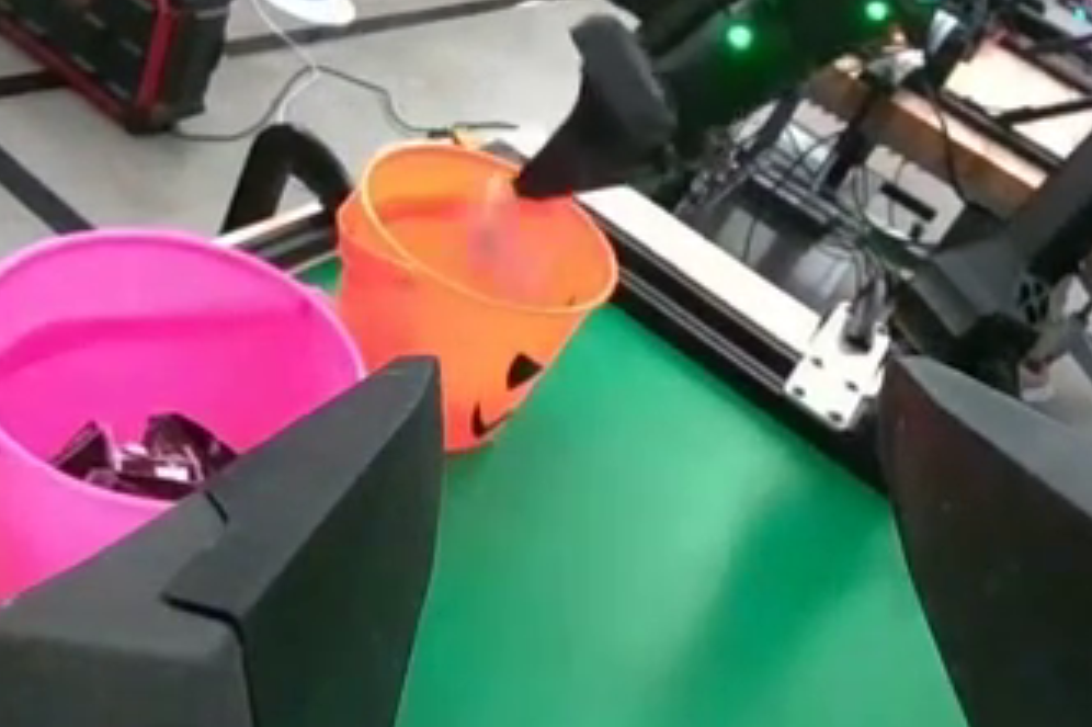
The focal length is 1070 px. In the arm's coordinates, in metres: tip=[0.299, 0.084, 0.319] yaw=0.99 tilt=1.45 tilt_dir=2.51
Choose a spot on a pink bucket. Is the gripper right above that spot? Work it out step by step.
Pink bucket: pixel (129, 416)
Going straight down, the gripper lands: below the picture
Offset right in the picture ≈ -0.101 m
Offset up in the picture ≈ 0.283 m
Picture right, in the arm's axes = (cos(yaw), sin(yaw)) = (cos(0.99), sin(0.99)) = (0.549, 0.836)
Picture up, in the arm's axes = (-sin(yaw), cos(yaw)) = (-0.836, 0.549)
Move = offset right · picture right + offset up · picture up = -0.101 · (0.549, 0.836) + 0.283 · (-0.836, 0.549) = (-0.292, 0.071) m
New position = tip + move = (0.299, 0.084) + (-0.292, 0.071) = (0.007, 0.155) m
Distance to move = √((-0.292)² + 0.071²) = 0.301 m
Lined up (within 0.02 m)? 0.301 ≥ 0.02, so no
